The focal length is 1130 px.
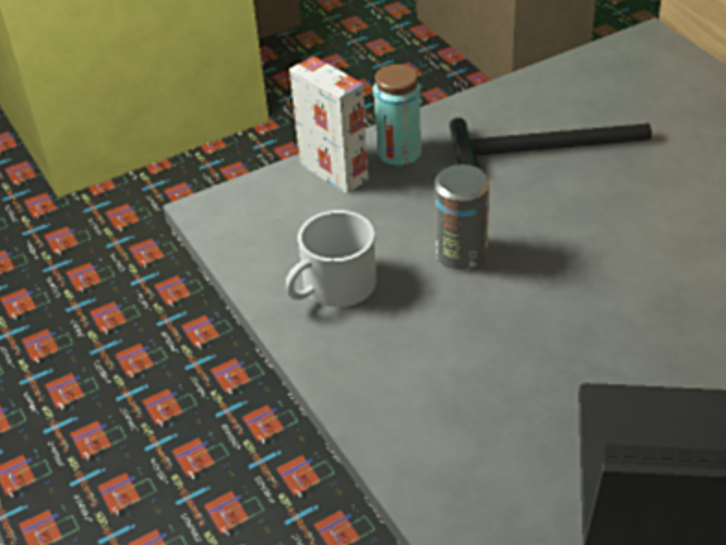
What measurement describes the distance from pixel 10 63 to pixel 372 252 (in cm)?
161.9

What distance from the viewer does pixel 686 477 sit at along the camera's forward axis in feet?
3.055

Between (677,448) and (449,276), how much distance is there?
1.196 ft

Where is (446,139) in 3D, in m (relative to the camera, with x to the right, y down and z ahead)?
(0.119, -0.190, 1.599)

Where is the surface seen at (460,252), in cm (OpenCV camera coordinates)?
(12.0, -2.5, 137.8)

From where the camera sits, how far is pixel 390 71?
1494 millimetres

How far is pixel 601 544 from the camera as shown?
3.538 feet

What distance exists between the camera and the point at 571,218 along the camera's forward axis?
146.3cm

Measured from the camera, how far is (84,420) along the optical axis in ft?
7.626

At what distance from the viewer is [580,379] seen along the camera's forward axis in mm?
1265

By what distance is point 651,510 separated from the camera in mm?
998

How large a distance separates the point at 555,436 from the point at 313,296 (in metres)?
0.348

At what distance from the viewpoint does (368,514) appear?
2121 mm

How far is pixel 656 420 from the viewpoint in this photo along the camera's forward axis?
1.203 meters

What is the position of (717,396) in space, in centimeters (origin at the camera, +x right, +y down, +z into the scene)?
(39.1, 13.7, 122.1)
